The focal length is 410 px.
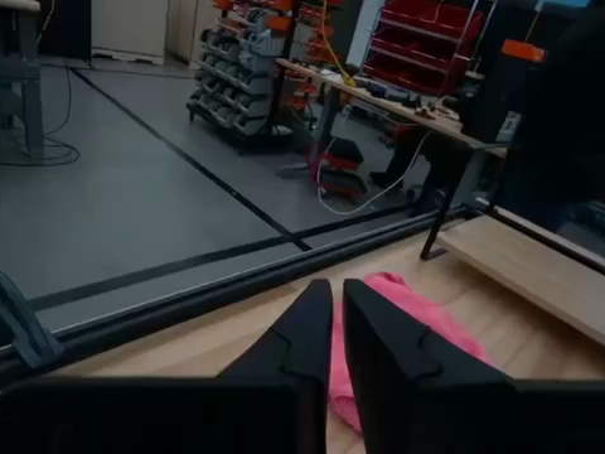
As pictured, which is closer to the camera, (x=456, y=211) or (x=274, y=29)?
(x=456, y=211)

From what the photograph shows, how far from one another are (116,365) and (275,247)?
1791 millimetres

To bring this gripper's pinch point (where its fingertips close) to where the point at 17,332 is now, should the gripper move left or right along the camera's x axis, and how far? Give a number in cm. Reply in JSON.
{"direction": "left", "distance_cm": 22.0}

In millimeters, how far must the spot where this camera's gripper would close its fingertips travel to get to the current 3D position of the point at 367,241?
467

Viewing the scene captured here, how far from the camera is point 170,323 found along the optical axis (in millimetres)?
369

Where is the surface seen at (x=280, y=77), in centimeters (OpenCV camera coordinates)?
(-17.3, -117.4, 321.9)

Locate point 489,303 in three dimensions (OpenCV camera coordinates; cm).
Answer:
(24.7, 10.1, 53.2)

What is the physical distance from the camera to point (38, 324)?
1.012 ft

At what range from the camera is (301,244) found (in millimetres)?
2209

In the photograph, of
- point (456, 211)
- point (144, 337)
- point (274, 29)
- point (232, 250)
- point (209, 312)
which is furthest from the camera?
point (274, 29)

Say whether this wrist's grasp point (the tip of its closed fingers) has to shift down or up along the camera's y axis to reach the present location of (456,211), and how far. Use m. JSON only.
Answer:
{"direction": "up", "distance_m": 0.050}

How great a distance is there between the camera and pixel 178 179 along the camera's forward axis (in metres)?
2.475

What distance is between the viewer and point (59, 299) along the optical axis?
4.753 feet

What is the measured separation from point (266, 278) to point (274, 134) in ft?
10.381

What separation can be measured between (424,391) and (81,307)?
162.2 cm

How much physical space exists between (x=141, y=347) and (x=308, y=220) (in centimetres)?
214.0

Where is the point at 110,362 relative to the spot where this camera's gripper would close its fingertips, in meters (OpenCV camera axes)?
(-0.159, 0.084, 0.204)

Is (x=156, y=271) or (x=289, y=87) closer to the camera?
(x=156, y=271)

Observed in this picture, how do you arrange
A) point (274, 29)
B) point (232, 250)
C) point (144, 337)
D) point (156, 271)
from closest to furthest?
point (144, 337)
point (156, 271)
point (232, 250)
point (274, 29)

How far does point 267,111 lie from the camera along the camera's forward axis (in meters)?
3.330

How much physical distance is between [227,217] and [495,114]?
1488 millimetres

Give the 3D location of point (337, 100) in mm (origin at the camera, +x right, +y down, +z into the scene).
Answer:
(256, -934, 3016)

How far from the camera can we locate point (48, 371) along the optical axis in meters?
0.298

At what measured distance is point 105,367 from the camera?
1.013 ft

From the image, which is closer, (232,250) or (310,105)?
(232,250)

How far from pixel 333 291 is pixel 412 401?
0.414 meters

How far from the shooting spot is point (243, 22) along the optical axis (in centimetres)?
318.5
